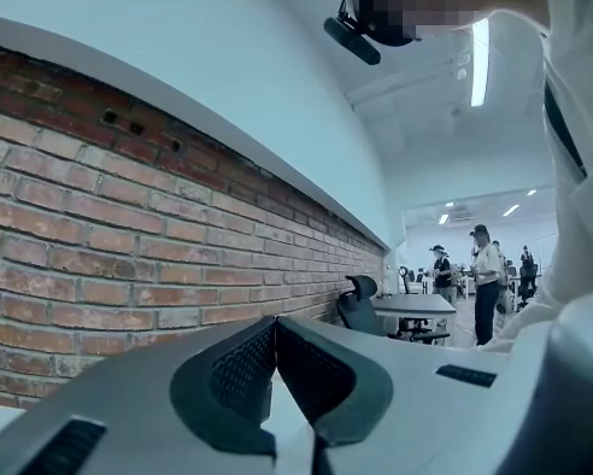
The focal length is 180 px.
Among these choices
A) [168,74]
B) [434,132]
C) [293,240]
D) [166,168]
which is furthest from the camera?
[434,132]

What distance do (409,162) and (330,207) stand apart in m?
2.780

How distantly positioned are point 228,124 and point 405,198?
319.9 cm

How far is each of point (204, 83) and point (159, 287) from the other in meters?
0.545

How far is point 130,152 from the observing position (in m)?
0.320

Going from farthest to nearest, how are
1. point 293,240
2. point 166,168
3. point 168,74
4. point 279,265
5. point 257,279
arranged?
point 293,240
point 279,265
point 257,279
point 166,168
point 168,74

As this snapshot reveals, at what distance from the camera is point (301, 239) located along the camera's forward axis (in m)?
0.913

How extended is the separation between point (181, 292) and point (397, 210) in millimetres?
3264

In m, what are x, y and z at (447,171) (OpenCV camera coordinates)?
(2.545, -1.052, 2.474)

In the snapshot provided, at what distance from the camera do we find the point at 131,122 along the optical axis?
311 millimetres

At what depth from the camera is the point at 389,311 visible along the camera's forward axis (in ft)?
4.960

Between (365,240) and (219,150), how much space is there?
1.818 m

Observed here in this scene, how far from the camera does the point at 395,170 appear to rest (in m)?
2.963

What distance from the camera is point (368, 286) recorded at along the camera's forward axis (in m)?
1.131

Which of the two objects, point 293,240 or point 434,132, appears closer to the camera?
point 293,240

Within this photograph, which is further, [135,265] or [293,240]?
[293,240]

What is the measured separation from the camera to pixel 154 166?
0.375 meters

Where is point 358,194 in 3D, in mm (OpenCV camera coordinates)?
(496, -336, 1392)

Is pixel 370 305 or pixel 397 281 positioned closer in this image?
pixel 370 305

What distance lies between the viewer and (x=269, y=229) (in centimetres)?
72.4

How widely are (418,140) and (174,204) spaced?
3.848m

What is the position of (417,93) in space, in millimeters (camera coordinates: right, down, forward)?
(1621, -1837, 1745)

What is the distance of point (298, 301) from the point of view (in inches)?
33.49
